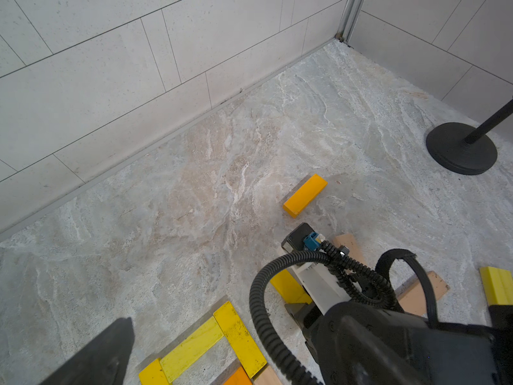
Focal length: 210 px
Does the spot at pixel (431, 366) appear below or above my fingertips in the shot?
below
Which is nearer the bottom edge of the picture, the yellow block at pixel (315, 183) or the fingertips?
the fingertips
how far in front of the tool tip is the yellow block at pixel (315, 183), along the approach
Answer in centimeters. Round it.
30
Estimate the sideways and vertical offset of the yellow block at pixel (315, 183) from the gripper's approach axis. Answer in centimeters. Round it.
15 to the right; 6 down
